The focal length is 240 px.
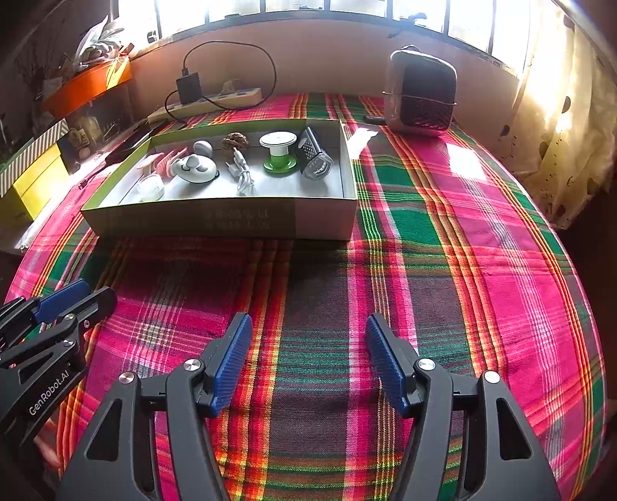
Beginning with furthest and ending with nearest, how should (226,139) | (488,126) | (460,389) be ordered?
(488,126) > (226,139) > (460,389)

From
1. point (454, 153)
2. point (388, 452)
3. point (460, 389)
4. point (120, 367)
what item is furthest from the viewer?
point (454, 153)

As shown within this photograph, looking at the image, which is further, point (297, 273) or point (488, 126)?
point (488, 126)

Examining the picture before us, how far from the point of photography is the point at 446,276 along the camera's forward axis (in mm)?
144

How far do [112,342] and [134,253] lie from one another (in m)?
0.078

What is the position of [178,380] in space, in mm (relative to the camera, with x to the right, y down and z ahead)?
(-42, 40, 62)

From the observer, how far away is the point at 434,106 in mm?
252

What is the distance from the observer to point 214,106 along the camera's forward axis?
0.374m

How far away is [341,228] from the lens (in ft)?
0.499

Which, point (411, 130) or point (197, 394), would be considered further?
point (411, 130)

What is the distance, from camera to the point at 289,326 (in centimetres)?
12.5

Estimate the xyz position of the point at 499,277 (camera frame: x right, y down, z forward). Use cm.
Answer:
(15.2, 1.5, 14.1)

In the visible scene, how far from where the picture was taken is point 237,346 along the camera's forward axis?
0.293ft

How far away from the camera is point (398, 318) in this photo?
0.416 ft

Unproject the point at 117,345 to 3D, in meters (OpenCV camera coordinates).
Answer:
(-0.124, 0.057, 0.110)

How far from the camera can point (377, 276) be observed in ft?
0.475

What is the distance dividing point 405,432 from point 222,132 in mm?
311

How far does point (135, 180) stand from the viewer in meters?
0.218

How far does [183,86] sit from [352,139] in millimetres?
387

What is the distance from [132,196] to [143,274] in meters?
0.122

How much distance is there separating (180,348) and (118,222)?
4.94 inches

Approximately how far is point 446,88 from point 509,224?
21.5cm

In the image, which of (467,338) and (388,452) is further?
(467,338)
